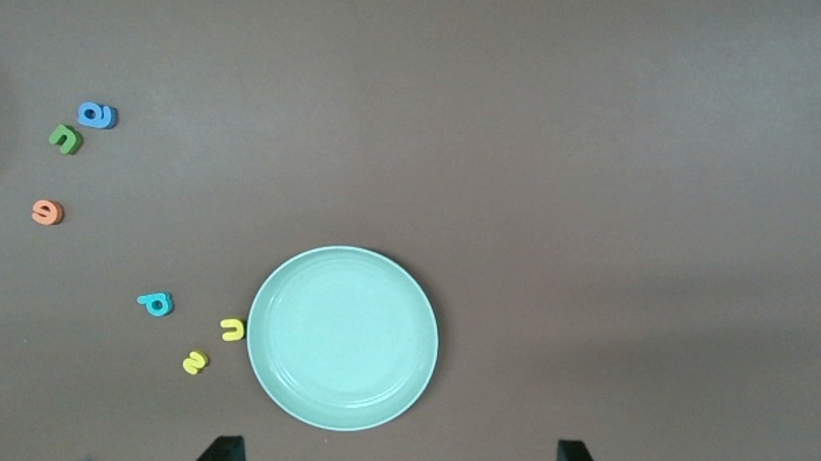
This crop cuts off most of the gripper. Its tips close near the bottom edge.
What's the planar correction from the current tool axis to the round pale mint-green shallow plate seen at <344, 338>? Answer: 3 in to the left; 3 in down
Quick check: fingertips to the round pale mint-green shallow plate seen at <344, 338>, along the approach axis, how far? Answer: about 16 in
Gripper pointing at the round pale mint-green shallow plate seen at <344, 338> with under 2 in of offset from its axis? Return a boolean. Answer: false
